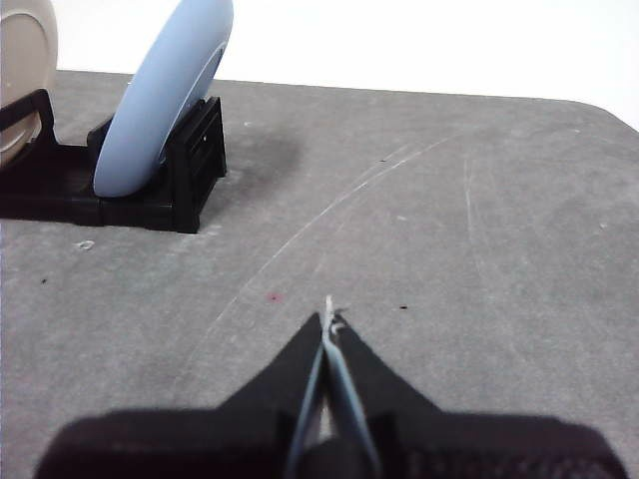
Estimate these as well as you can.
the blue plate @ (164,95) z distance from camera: 11.3 in
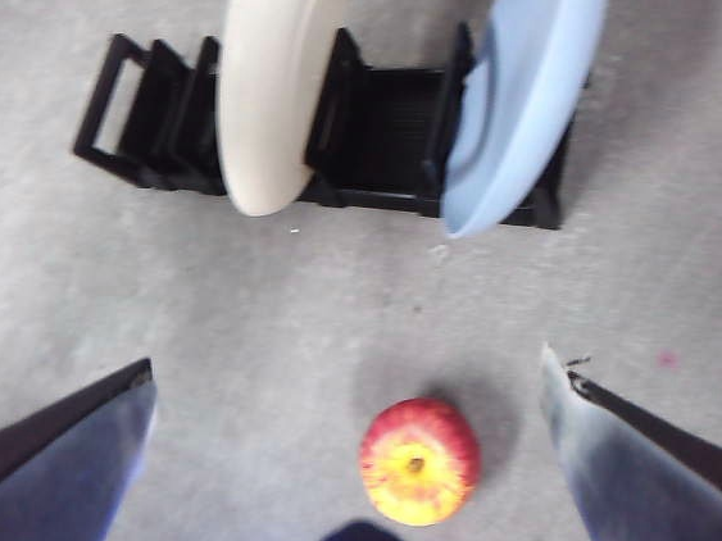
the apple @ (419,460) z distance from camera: 13.0 in
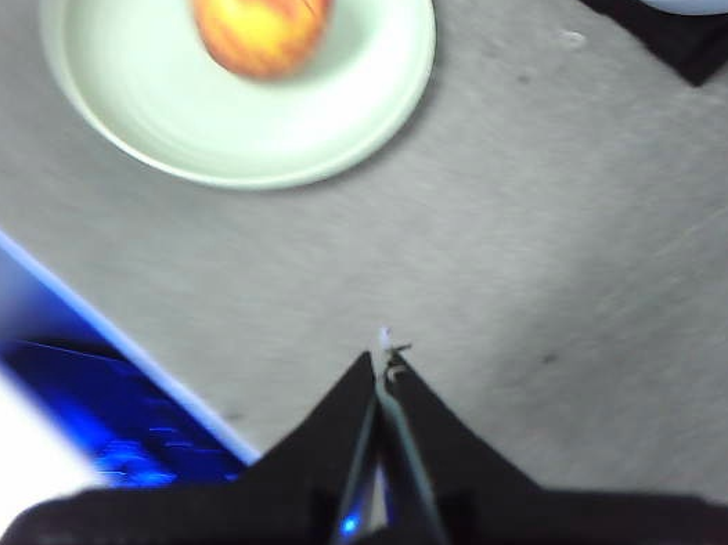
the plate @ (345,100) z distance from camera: 13.8 in
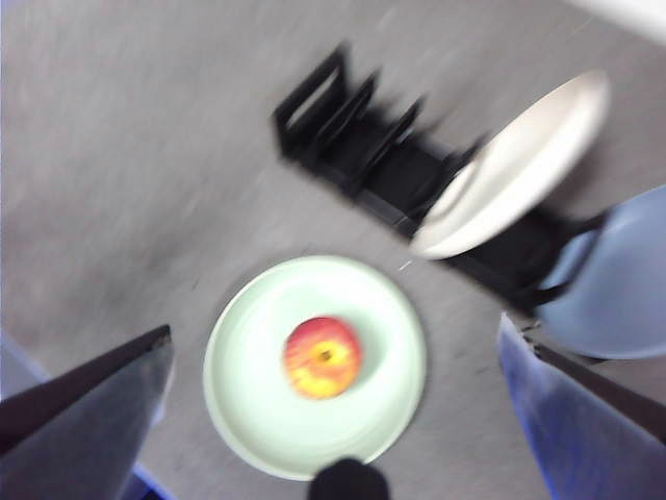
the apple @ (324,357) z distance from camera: 15.6 in
